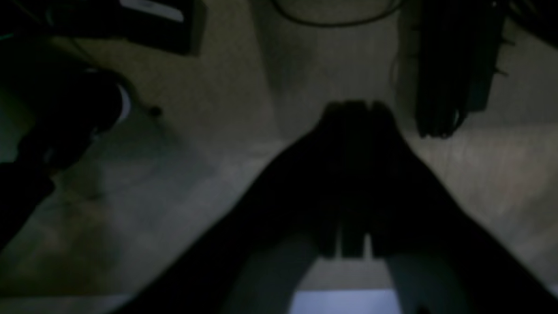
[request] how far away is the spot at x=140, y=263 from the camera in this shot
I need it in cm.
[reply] About 110.2 cm from the camera.
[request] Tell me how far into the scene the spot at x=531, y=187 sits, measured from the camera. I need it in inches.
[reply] About 28.0 in from the camera.
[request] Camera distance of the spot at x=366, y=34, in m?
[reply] The camera is 0.544 m from the spot at x=366, y=34.
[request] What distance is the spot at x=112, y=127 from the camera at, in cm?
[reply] It's about 72.1 cm away.
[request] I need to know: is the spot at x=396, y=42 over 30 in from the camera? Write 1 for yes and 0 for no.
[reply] 0
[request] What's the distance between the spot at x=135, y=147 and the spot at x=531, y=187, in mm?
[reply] That's roughly 824 mm.
